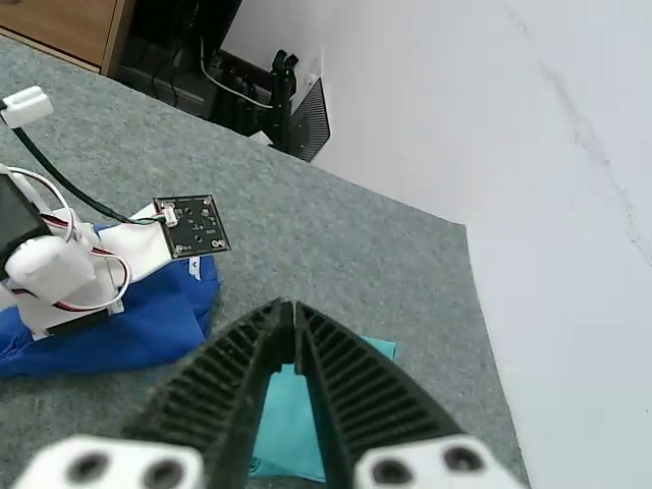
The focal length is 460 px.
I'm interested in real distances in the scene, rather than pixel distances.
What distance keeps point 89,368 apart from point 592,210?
568 millimetres

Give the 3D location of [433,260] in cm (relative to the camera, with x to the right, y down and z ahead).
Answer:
(15.9, 2.9, 65.3)

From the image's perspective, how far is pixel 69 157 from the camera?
18.21 inches

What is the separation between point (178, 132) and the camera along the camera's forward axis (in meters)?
0.551

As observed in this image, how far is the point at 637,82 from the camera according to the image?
544mm

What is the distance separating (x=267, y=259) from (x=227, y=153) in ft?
0.489

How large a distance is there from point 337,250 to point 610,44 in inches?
16.94

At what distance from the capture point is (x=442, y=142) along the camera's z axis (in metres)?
0.865

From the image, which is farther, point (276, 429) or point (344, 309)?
point (344, 309)

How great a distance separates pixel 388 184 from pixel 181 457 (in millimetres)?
956

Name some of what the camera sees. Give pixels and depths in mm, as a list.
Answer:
- teal shirt (290, 422): 398 mm

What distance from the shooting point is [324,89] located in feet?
4.871

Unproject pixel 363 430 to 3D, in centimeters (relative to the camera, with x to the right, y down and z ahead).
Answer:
(0.8, 3.5, 8.6)

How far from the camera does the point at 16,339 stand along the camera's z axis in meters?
0.333

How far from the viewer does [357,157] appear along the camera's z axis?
116.4 centimetres

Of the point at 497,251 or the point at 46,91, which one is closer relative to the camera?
the point at 46,91

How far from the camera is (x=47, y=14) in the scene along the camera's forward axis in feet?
3.071

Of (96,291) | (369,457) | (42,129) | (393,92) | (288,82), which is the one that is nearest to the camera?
(369,457)
